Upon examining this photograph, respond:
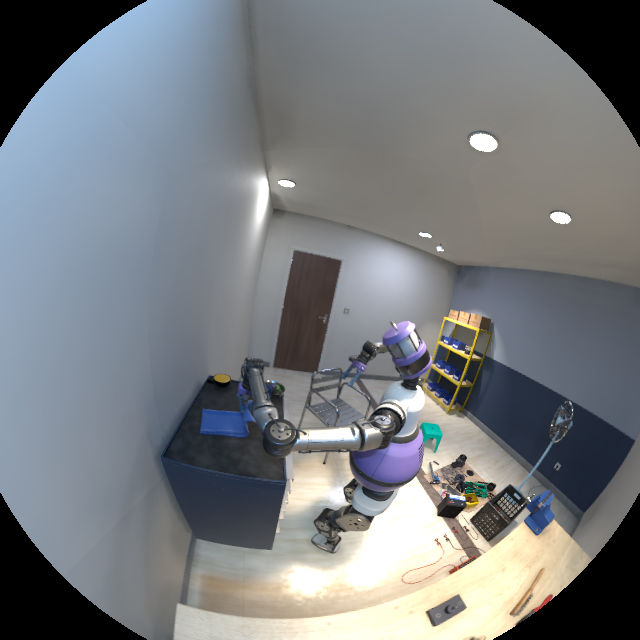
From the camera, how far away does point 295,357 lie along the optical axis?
12.061 ft

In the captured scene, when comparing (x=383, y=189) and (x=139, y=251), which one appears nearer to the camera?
(x=139, y=251)

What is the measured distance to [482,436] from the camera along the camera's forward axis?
235.3 centimetres

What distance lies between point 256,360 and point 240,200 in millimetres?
1071

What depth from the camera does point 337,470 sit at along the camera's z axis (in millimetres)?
1711

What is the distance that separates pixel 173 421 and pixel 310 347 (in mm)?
2985

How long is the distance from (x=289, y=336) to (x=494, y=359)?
3.418 meters

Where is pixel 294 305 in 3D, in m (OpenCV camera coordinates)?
(-0.408, -0.232, 3.479)

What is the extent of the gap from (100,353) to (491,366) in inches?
160.56

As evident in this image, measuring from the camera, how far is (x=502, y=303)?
2655 millimetres

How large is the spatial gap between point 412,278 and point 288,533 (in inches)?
156.85

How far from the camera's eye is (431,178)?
49.64 inches

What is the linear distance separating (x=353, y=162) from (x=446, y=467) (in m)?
3.124

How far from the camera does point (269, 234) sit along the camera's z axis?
10.390 ft

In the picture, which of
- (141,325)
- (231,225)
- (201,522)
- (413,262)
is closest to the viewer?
(141,325)

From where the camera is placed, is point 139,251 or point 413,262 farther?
point 413,262

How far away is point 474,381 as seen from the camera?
9.677 feet

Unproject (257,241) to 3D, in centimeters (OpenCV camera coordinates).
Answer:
(-72.7, -91.3, 236.6)

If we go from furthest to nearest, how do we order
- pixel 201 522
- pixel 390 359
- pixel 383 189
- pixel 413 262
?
pixel 390 359
pixel 413 262
pixel 383 189
pixel 201 522

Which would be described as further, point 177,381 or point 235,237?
point 235,237

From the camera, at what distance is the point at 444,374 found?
3307 mm

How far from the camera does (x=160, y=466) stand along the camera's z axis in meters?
0.558

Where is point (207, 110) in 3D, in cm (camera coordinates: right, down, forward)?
(-37.5, -69.9, 41.8)
